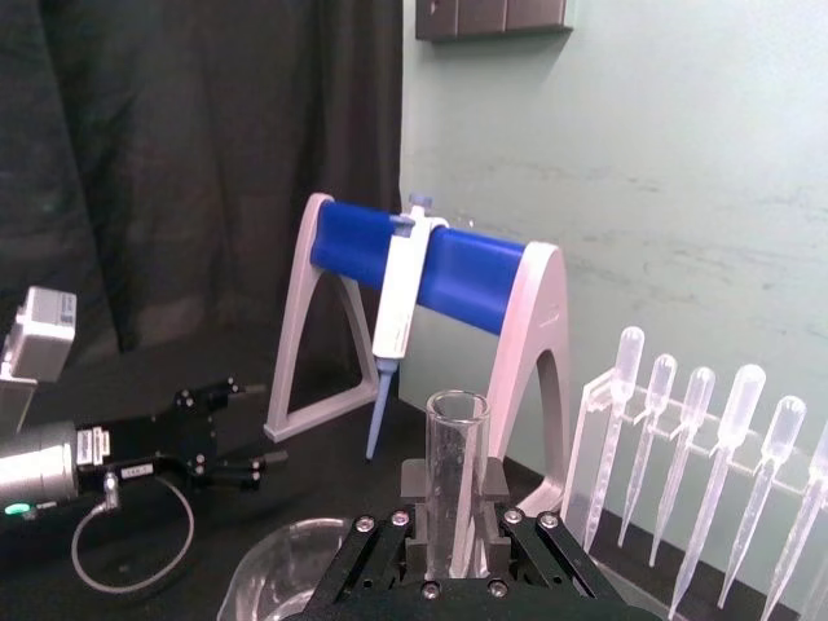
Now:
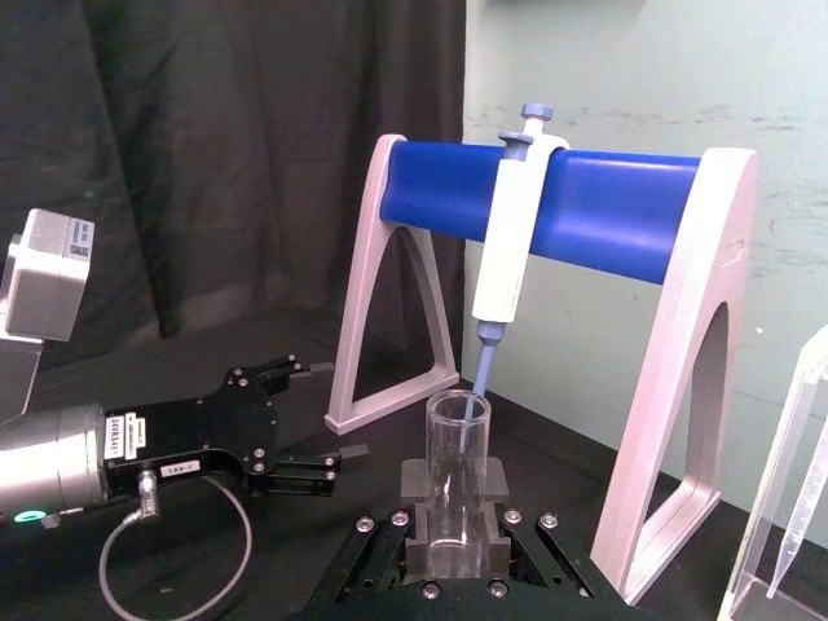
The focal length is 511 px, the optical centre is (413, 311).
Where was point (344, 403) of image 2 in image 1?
[280, 414]
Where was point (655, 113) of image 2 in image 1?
[557, 167]
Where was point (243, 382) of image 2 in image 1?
[190, 402]
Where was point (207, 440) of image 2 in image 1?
[159, 448]
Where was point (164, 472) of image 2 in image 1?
[124, 474]
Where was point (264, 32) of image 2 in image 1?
[219, 82]
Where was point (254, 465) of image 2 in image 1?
[195, 468]
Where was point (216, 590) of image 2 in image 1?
[164, 568]
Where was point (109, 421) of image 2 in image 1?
[80, 434]
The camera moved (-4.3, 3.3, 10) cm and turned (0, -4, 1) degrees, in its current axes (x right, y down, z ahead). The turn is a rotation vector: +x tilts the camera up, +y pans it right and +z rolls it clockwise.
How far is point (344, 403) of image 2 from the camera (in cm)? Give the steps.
Same point in image 1: (280, 414)
Lens distortion: small
Corrected for the turn = (280, 414) rotated by (0, 4, -1) degrees = (319, 414)
Parallax in x = 319 - 344 = -25 px
Pixels from centre = 319 - 413 = -94 px
Depth = (focal length * move right - pixels from centre * move ahead) / parallax = (511 * (-4.3) - (-94) * 10) / (-25) = (-2197.3 - (-940)) / (-25) = -1257.3 / (-25) = 50.3 cm
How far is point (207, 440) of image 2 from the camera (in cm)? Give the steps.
Same point in image 1: (159, 448)
Lens distortion: small
Corrected for the turn = (159, 448) rotated by (0, 4, -1) degrees = (204, 448)
Parallax in y = 448 - 440 = 8 px, too small to triangulate
Estimated depth: about 30.6 cm
